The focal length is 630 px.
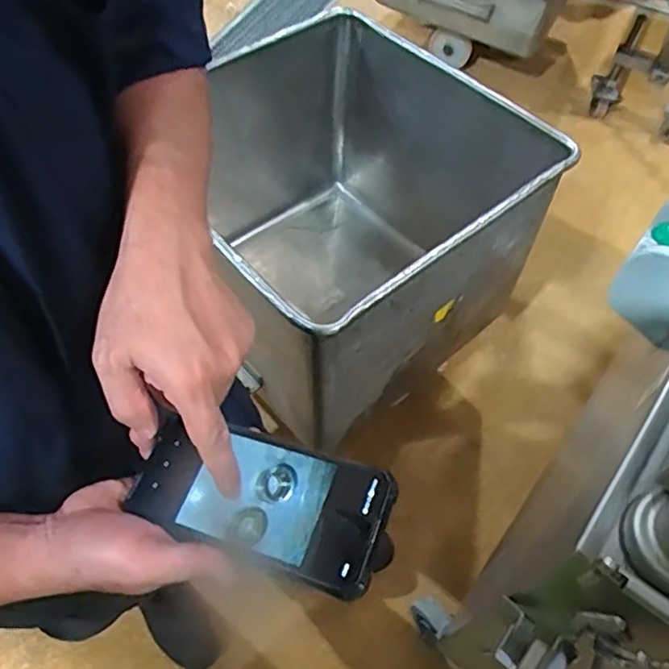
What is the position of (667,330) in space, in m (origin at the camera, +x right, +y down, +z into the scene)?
(0.452, -0.006, 0.851)

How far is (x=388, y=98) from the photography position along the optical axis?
155.0cm

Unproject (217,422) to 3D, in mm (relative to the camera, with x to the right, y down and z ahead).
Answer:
(-72, 54, 384)

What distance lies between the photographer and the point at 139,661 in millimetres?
1315

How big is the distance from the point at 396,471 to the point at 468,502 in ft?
0.63

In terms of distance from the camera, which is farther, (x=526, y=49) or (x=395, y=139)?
(x=526, y=49)

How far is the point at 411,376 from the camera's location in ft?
4.50

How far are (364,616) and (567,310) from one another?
3.638ft

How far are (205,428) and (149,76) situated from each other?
26.9 centimetres

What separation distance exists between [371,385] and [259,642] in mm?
621

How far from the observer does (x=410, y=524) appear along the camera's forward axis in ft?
5.03

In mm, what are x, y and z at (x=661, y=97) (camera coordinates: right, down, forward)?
(1288, -935, 2473)

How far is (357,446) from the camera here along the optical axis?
154.7 cm

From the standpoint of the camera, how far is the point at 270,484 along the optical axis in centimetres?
41.5

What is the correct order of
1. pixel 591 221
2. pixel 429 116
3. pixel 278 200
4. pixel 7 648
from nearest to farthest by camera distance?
pixel 7 648 → pixel 429 116 → pixel 278 200 → pixel 591 221

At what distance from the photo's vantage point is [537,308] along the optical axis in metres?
1.93

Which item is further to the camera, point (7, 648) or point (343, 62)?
point (343, 62)

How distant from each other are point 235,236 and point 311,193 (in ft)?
0.92

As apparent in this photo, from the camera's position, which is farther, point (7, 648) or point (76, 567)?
point (7, 648)

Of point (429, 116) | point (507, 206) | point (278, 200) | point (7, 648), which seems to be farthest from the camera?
point (278, 200)

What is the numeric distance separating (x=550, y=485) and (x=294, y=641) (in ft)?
2.09

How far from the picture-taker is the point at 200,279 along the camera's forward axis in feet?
1.29

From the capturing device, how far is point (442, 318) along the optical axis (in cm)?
122.8
